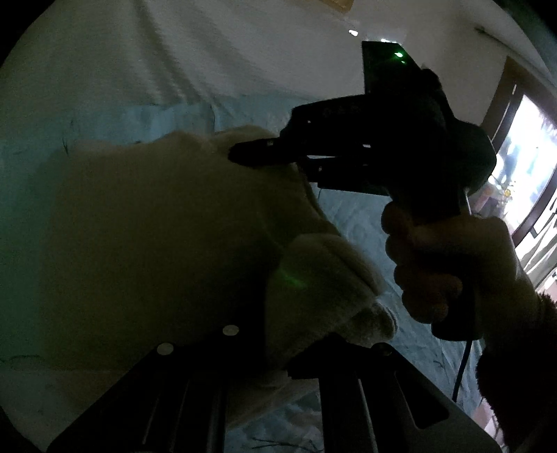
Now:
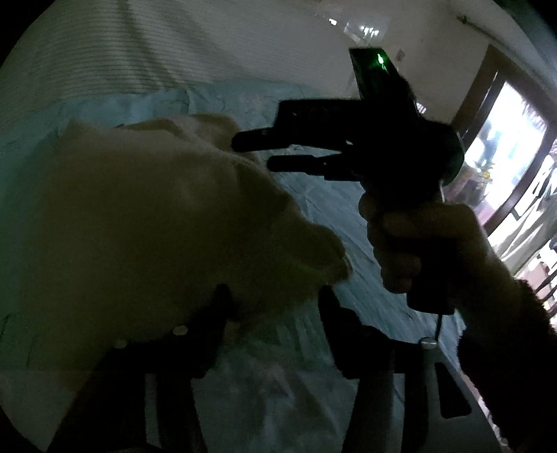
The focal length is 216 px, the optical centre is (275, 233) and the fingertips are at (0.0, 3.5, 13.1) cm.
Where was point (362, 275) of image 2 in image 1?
[402, 327]
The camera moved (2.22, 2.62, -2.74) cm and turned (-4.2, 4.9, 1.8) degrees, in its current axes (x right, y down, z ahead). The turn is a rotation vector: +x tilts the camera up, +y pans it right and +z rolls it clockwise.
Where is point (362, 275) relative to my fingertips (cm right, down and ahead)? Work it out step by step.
Same point in image 1: (402, 327)
Lens distortion: too large to triangulate
Depth by eye ≈ 22.3 cm
Right of the camera ≈ 9.7 cm
Down from the camera ≈ 4.6 cm
Offset = (right, down, depth) − fingertips = (9.7, 4.6, 22.3) − (0.0, 3.5, 13.1) = (9.7, 1.1, 9.2) cm
Between the fingers? no
